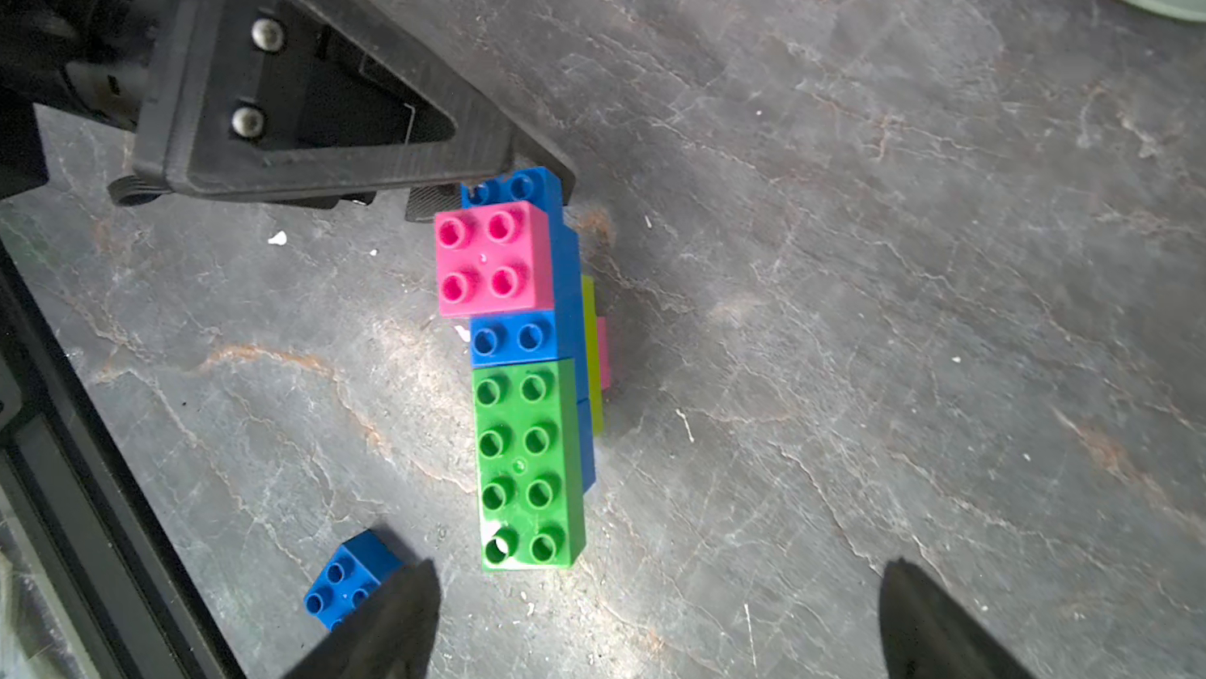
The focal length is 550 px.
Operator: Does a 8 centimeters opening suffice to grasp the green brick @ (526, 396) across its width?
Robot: Yes
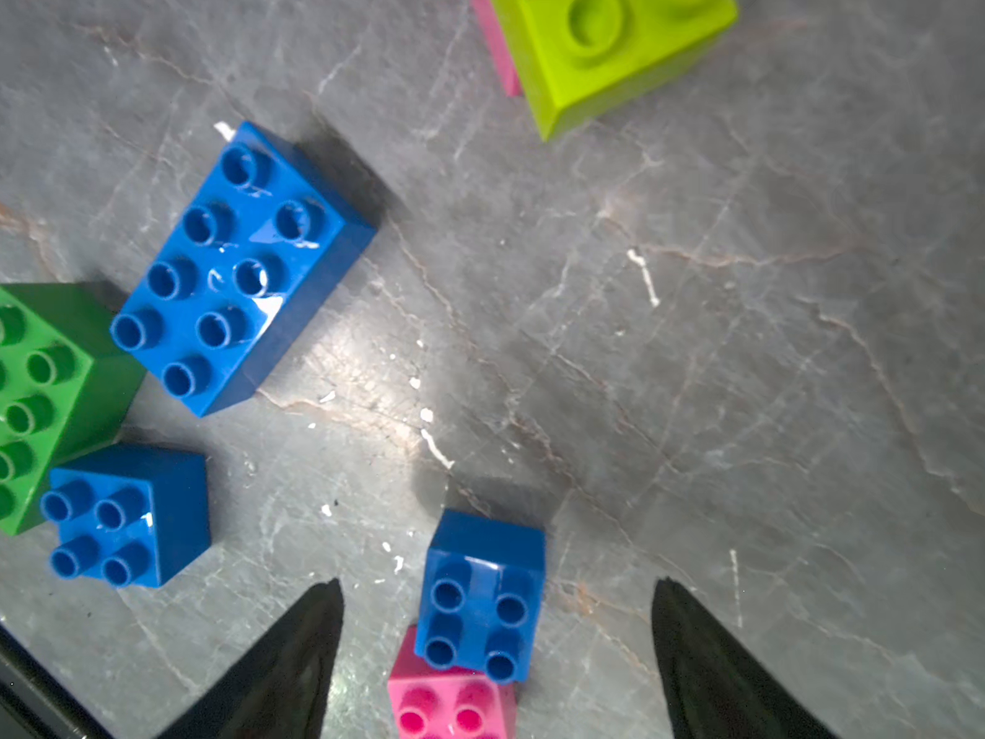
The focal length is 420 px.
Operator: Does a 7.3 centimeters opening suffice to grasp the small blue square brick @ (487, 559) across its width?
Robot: Yes
